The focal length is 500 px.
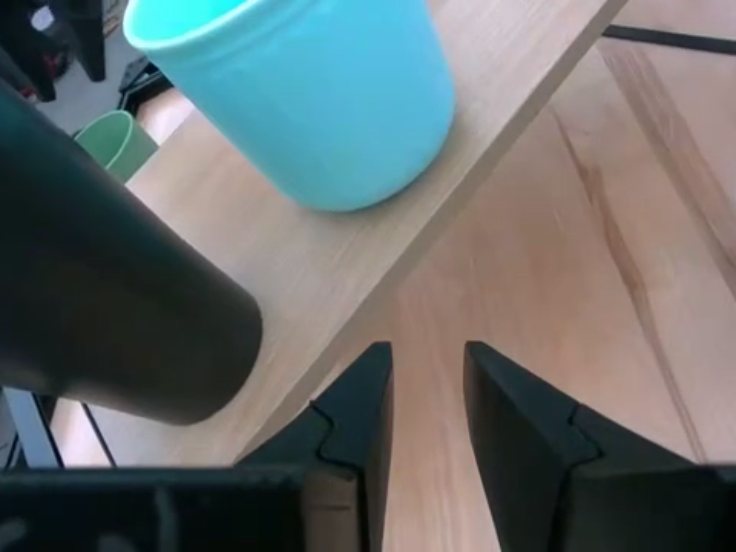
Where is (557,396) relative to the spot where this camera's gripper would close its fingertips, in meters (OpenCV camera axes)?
(0.016, -0.001, -0.032)

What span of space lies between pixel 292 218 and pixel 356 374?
13.9cm

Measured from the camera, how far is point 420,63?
15.8 centimetres

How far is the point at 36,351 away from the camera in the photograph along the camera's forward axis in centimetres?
13.3

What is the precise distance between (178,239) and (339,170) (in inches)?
2.31

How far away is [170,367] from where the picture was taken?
161mm

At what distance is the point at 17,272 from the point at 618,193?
31.5 centimetres

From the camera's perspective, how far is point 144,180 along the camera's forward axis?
0.954 ft

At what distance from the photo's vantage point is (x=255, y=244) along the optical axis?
0.718ft

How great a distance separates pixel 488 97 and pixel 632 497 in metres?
0.180

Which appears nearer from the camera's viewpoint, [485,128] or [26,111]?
[26,111]

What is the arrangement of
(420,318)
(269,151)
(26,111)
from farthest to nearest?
(420,318) > (269,151) > (26,111)

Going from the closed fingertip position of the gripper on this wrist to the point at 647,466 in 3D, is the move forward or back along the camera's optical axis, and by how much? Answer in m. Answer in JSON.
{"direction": "back", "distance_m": 0.054}

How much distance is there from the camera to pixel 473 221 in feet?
1.160

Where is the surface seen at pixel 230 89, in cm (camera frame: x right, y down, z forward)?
(-3.8, -5.1, 13.7)

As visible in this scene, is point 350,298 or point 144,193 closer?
point 350,298

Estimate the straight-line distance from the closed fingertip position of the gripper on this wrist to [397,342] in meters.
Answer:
0.226

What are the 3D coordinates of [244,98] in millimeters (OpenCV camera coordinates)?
(-35, -50, 140)

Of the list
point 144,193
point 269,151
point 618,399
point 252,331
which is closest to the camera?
point 269,151

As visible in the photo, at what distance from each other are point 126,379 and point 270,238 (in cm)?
8.4

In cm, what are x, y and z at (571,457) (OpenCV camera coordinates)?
(2.5, 2.2, 5.9)

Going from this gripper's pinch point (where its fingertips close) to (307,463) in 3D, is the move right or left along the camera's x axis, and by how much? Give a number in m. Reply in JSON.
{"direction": "left", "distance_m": 0.021}

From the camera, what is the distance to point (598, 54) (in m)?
0.376

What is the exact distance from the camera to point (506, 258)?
0.327 m

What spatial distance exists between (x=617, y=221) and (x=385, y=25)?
0.226m

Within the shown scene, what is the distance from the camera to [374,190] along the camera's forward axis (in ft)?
0.590

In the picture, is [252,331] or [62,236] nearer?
[62,236]
